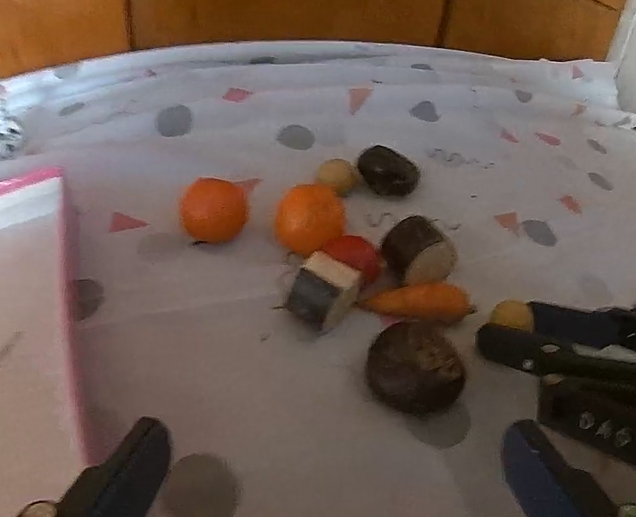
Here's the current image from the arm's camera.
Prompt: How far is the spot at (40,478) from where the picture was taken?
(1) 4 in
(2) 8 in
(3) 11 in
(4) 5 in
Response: (4)

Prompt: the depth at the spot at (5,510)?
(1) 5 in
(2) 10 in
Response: (1)

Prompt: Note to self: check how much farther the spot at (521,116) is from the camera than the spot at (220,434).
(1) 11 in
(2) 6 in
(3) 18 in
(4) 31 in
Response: (1)

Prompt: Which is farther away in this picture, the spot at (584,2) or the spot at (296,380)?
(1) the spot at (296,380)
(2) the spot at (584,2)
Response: (2)

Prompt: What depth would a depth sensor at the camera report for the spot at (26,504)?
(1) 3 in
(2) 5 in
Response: (2)

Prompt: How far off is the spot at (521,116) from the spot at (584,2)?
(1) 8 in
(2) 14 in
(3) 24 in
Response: (2)

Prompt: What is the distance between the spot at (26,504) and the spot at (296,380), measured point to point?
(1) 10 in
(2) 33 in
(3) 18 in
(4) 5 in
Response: (4)

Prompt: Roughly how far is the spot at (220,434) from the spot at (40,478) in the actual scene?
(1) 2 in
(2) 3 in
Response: (2)

